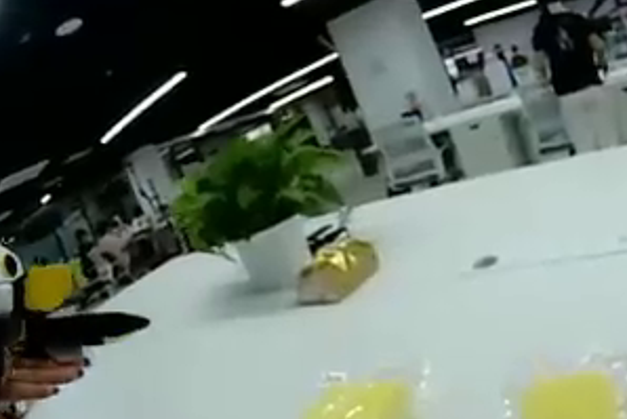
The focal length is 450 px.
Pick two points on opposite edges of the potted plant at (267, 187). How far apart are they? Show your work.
Real size ≈ 27.5 cm
Edges: (229, 247), (301, 136)
Size in the image = sqrt((301 - 229)^2 + (247 - 136)^2) = 132 px
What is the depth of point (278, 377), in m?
0.566
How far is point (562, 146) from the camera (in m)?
2.857
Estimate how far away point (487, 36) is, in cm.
495.0
